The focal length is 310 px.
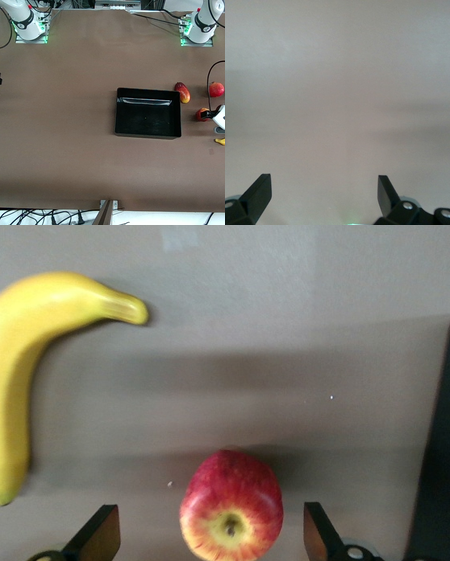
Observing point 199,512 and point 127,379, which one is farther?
point 127,379

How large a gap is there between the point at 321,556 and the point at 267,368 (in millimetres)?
134

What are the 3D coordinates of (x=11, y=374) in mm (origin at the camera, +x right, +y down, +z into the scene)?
(-139, -12, 206)

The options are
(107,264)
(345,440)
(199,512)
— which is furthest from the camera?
(345,440)

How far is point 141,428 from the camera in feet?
0.789

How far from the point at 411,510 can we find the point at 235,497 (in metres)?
0.159

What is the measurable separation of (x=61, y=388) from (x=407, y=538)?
30.1 centimetres

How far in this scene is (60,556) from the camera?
0.352ft

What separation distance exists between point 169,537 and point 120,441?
0.093 m

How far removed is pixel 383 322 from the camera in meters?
0.213

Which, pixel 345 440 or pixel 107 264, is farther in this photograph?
pixel 345 440

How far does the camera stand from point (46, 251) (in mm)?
214

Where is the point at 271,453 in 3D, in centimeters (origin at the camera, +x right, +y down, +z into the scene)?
(3.6, 4.6, 24.0)

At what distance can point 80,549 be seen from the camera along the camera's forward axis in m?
0.115

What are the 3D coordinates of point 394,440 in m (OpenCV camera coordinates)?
(0.129, 0.036, 0.233)

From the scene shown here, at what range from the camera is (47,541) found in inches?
10.59

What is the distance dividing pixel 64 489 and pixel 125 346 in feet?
0.431

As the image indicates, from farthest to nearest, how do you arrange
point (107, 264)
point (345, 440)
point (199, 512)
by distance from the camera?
1. point (345, 440)
2. point (107, 264)
3. point (199, 512)

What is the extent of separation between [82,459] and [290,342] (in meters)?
0.184

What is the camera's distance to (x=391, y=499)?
0.803 feet

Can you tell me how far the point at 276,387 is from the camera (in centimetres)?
22.8

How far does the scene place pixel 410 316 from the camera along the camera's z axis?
0.212 m

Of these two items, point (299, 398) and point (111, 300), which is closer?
point (111, 300)
